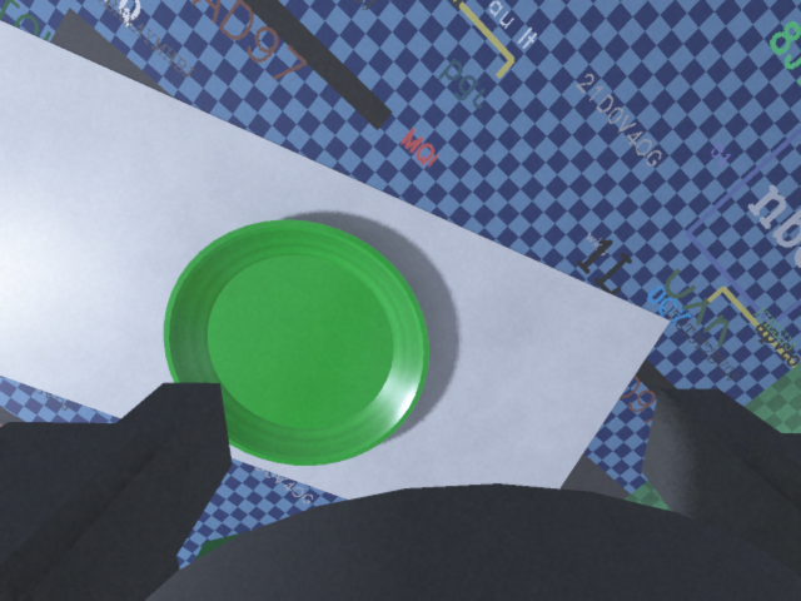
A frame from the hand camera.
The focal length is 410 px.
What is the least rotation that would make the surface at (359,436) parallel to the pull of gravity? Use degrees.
61°
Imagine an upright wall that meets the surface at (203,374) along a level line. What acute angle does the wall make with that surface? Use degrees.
62°
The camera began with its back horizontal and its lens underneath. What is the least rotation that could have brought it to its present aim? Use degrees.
16°
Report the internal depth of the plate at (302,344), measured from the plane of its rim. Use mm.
11 millimeters
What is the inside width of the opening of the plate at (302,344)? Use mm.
162 millimeters
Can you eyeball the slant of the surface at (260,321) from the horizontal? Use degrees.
0°
